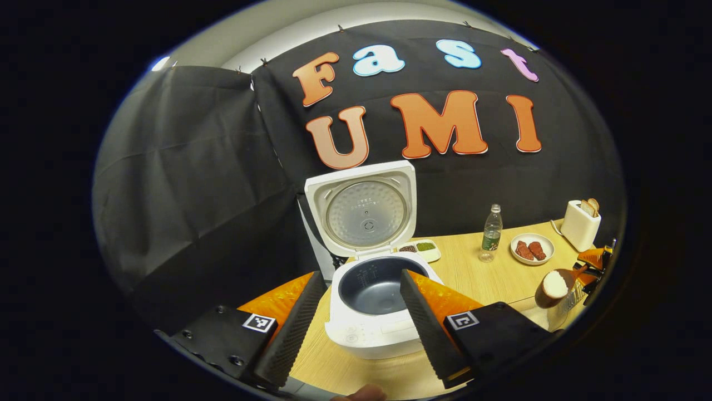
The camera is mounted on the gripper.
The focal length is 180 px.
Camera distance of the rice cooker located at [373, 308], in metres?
0.379 metres, roughly.
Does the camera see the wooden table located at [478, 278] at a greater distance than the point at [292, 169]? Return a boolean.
false
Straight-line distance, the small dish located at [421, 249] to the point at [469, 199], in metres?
Around 0.312 metres, point to point.
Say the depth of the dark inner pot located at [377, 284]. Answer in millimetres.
Estimated at 461 millimetres.
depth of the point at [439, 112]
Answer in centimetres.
53.7 centimetres or so.
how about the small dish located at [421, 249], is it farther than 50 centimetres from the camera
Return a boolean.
true
